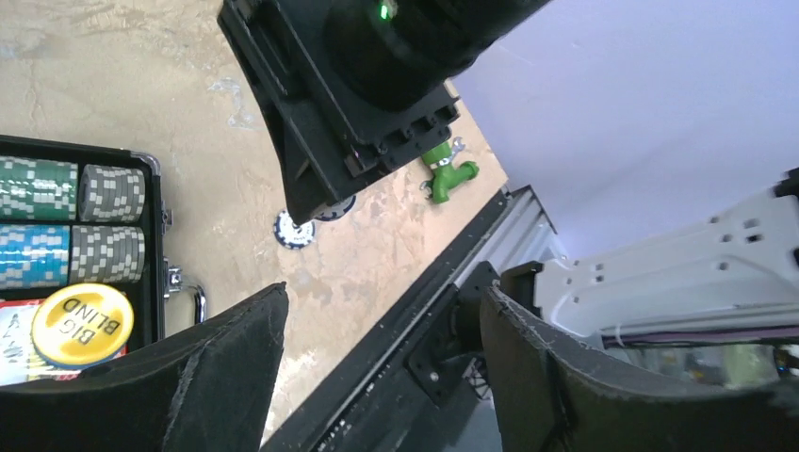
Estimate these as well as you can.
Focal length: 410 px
The yellow disc located at (81,329) — how far ahead of the fingertips along the approach axis in cm? Digits only.
3.9

left or right of the gripper, the yellow disc located at (81,329)?
left

